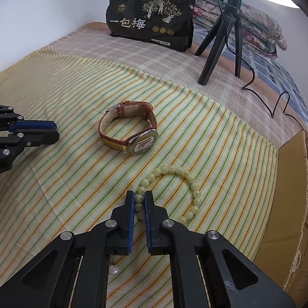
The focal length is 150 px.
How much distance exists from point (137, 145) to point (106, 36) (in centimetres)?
38.0

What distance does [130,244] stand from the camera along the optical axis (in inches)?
2.59

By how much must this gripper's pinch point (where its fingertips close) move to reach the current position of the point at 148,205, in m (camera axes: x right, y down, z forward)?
(0.009, -0.004, -0.029)

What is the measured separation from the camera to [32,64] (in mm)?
214

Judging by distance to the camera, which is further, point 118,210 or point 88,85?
point 88,85

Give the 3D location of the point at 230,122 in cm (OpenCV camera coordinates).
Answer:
(10.4, -4.2, 17.5)

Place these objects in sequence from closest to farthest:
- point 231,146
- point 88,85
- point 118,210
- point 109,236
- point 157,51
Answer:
point 109,236 → point 118,210 → point 231,146 → point 88,85 → point 157,51

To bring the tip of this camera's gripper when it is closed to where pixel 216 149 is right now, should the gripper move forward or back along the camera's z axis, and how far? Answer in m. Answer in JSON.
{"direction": "forward", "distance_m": 0.027}

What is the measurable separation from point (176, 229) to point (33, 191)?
139mm

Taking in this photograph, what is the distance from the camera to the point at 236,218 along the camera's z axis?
4.75 inches

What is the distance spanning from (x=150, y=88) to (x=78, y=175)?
0.481ft

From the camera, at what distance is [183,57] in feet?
0.857

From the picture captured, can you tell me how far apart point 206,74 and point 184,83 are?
5.3cm

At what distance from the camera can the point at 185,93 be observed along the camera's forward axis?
190 mm

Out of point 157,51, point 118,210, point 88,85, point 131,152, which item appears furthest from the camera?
point 157,51

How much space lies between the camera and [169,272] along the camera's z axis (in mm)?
94

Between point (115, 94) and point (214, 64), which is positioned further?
point (214, 64)

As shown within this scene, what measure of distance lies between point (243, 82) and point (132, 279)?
384 millimetres

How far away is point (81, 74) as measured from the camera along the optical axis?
7.69 inches

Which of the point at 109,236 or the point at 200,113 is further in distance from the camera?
the point at 200,113

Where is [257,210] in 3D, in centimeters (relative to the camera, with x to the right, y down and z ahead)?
(11.9, 6.2, 12.6)

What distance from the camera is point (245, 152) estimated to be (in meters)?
0.159

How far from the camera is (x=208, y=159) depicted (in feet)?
0.485

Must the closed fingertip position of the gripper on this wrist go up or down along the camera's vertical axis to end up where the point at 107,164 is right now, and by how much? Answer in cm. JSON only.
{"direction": "up", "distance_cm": 3.0}

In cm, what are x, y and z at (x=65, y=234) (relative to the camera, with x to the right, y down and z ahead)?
(-4.6, 4.3, 5.8)

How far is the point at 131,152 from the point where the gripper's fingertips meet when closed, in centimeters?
4.3

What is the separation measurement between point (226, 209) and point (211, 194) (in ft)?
0.076
